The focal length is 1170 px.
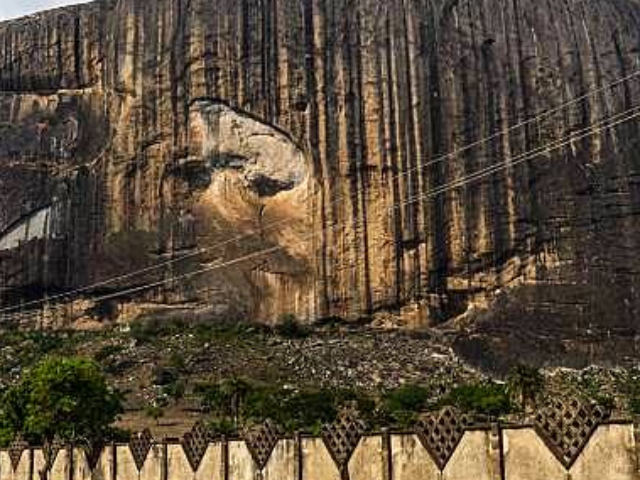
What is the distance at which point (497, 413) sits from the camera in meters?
74.8

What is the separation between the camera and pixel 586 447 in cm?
1864

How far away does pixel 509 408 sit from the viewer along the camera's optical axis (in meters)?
76.8

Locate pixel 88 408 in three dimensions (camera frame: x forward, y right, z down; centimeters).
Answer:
(6572, -1285, 935)

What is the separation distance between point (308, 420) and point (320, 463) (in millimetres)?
49145

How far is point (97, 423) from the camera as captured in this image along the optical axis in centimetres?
6568

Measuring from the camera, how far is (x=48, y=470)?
3737cm

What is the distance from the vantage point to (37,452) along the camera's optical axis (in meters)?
38.4

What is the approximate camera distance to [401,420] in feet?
254

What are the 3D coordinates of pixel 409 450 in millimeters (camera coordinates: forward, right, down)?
(23107, 1752, 4114)

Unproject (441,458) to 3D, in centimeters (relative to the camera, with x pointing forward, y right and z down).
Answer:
(2201, 227, 408)

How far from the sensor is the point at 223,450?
29.3 metres

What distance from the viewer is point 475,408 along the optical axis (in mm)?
79612

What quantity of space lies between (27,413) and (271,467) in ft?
136
